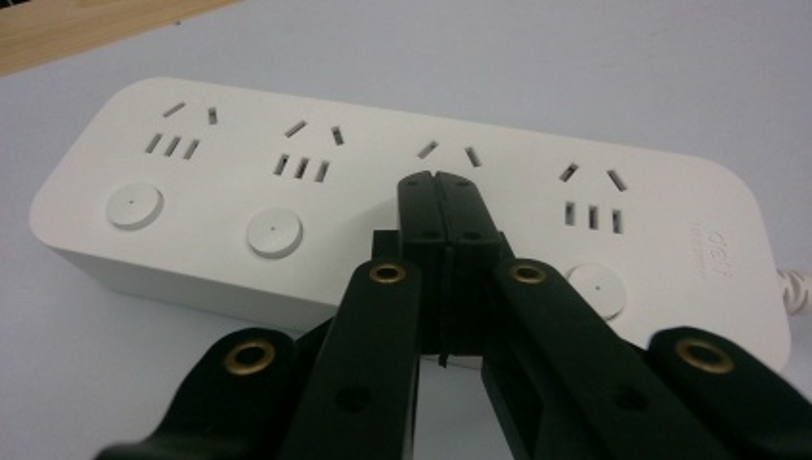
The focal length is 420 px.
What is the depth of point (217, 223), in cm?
11.4
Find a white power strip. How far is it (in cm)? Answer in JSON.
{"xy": [215, 200], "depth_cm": 11.7}
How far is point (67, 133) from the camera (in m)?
0.175
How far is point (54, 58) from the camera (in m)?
0.227
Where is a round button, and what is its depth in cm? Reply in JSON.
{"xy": [136, 200], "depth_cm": 11.5}
